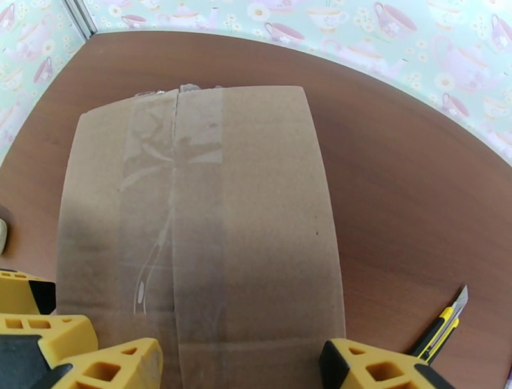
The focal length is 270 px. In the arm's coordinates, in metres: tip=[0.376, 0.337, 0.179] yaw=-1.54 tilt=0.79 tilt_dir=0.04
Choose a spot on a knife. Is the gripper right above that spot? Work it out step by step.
Knife: at (441, 326)
Where the gripper would land: (253, 346)
Gap right in the image ≈ 0.214 m
Gap up in the image ≈ -0.036 m (as if seen from straight overhead; perspective puts the point's pixel above the landing spot)
Image right, in the arm's axes = (cos(yaw), sin(yaw)) = (cos(-1.54), sin(-1.54)) = (0.031, -1.000)
Image up, in the arm's axes = (-sin(yaw), cos(yaw)) = (1.000, 0.031)
Move = gap right × image right + gap up × image up = 0.214 × (0.031, -1.000) + (-0.036) × (1.000, 0.031) = (-0.029, -0.215) m
New position = tip + move = (0.376, 0.337) + (-0.029, -0.215) = (0.347, 0.122) m
Length of the move = √((-0.029)² + (-0.215)²) = 0.217 m
Lined up (within 0.02 m)? 0.217 ≥ 0.02, so no
